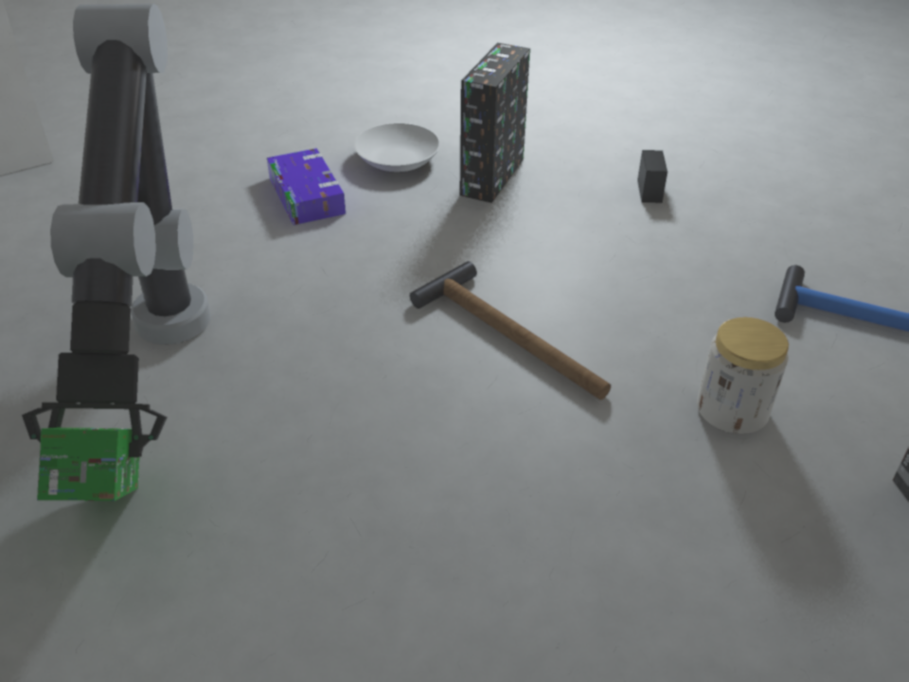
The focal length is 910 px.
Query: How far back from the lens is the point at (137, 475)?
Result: The picture puts the point at (137, 475) at a depth of 1.05 m.
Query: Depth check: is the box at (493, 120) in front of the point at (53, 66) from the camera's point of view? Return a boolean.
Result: true
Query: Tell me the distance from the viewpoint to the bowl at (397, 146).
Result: The camera sees the bowl at (397, 146) at a depth of 1.66 m.
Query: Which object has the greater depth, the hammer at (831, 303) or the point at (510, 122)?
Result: Of the two, the hammer at (831, 303) and the point at (510, 122), the farther is the point at (510, 122).
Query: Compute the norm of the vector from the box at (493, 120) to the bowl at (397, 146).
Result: Straight-line distance, the box at (493, 120) to the bowl at (397, 146): 0.28 m.
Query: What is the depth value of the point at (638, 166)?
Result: Looking through the camera, the point at (638, 166) is about 1.62 m away.
